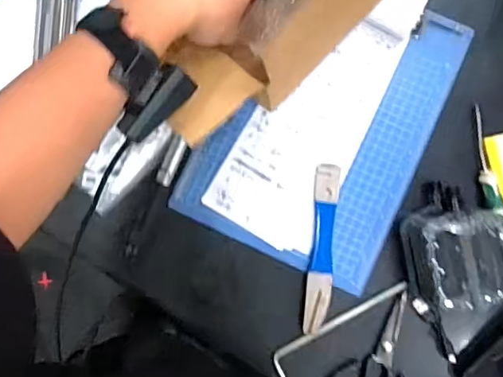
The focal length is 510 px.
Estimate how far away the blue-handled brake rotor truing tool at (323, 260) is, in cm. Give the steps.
Edge pixels: (329, 164), (314, 332)
True size parallel to the image plane ≈ 17.7 cm
Size in pixels = √((329 - 314)² + (332 - 164)²) = 169 px
Depth = focal length · true size / size in pixels = 510 · 17.7 / 169 = 53.4 cm
